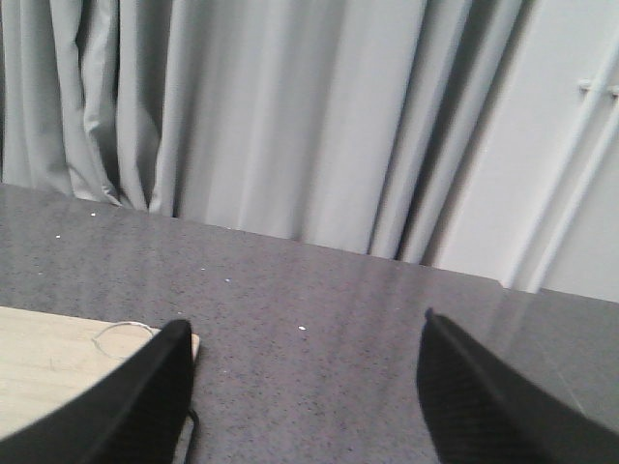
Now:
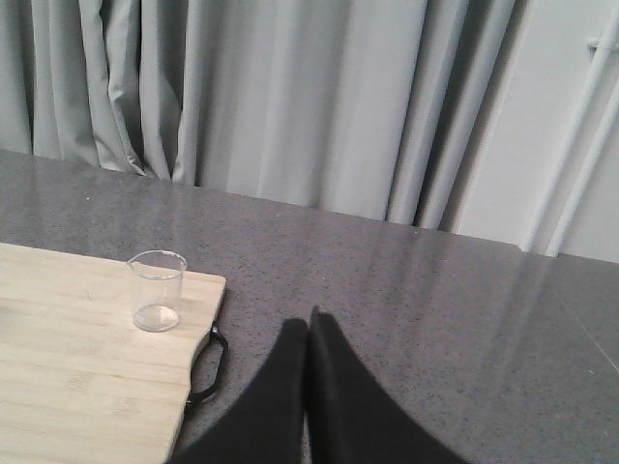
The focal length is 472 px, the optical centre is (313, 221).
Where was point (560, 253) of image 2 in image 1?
[541, 289]
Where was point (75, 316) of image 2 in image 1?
[37, 392]
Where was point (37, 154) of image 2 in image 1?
[6, 181]
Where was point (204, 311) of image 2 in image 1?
hidden
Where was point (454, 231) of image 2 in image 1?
[437, 265]
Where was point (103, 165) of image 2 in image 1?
[76, 194]
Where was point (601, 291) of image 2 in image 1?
[581, 333]
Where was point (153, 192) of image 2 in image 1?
[128, 227]
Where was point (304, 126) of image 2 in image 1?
[285, 159]
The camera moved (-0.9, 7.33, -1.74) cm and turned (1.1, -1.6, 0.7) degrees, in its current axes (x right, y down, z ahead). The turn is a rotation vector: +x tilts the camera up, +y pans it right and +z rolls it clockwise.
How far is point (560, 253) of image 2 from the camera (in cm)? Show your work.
Same point in image 1: (541, 289)
Lens distortion: small
Corrected for the turn = (541, 289) rotated by (-1.1, 1.6, -0.7) degrees = (559, 296)
Shift in y = 296 - 253 = 43 px
Pixels from centre = 296 - 221 = 75 px
Depth = (focal length * move down - pixels from centre * move ahead) / shift = (472 * 7.33 - 75 * (-1.74)) / 43 = (3459.76 - (-130.5)) / 43 = 3590.26 / 43 = 83.5 cm
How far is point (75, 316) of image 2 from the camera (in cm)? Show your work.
Same point in image 1: (37, 392)
Lens distortion: small
Corrected for the turn = (37, 392) rotated by (-1.1, 1.6, -0.7) degrees = (55, 403)
Shift in y = 403 - 316 = 87 px
Pixels from centre = 403 - 221 = 182 px
Depth = (focal length * move down - pixels from centre * move ahead) / shift = (472 * 7.33 - 182 * (-1.74)) / 87 = (3459.76 - (-316.68)) / 87 = 3776.44 / 87 = 43.4 cm
